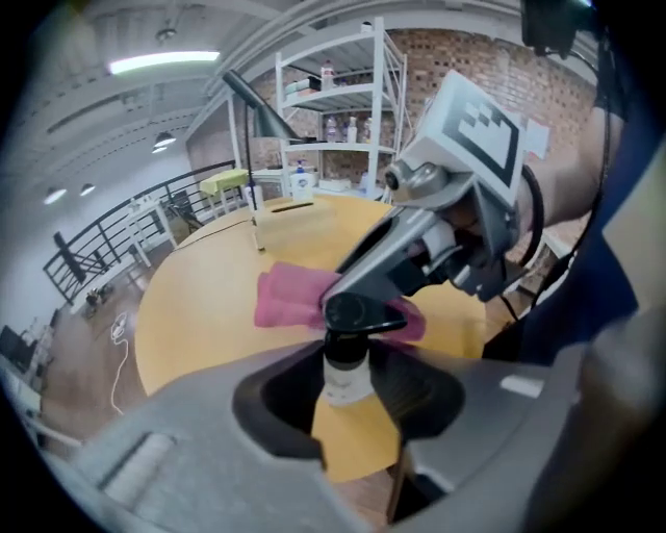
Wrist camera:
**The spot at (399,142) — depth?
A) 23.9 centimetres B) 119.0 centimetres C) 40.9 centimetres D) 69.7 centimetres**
B

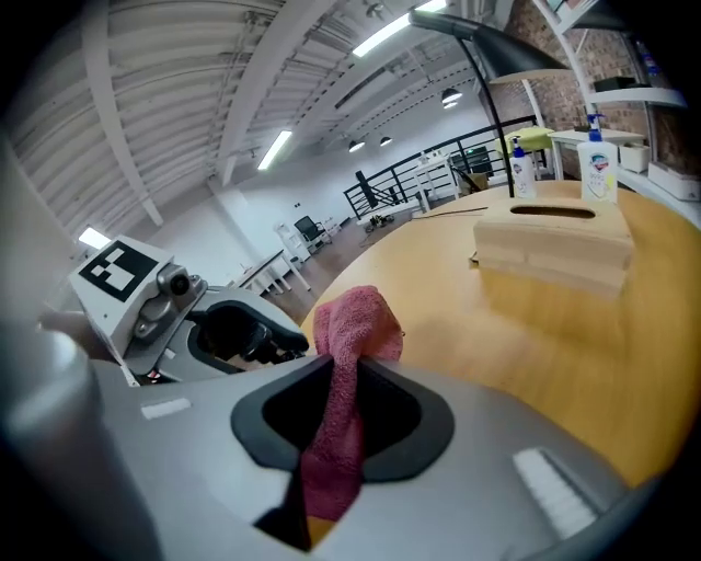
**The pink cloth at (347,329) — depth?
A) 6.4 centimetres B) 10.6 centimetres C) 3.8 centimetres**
B

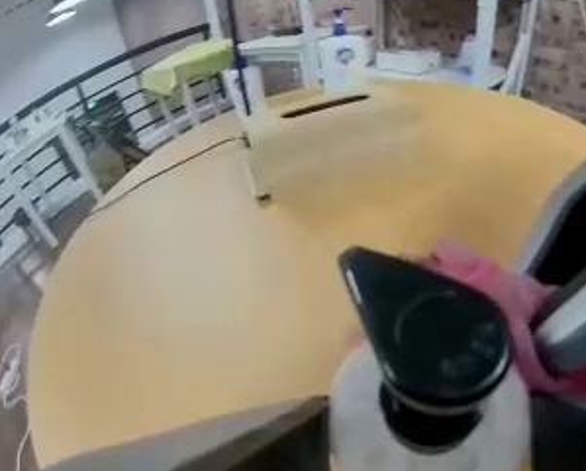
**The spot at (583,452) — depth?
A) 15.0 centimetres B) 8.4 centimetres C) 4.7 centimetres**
C

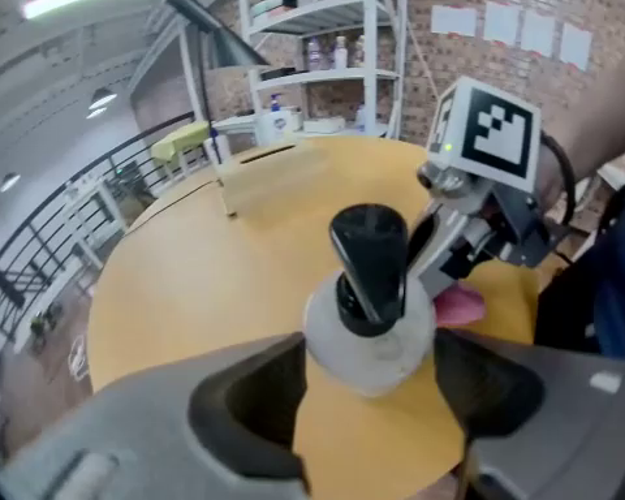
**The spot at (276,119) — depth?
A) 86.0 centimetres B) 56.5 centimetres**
B

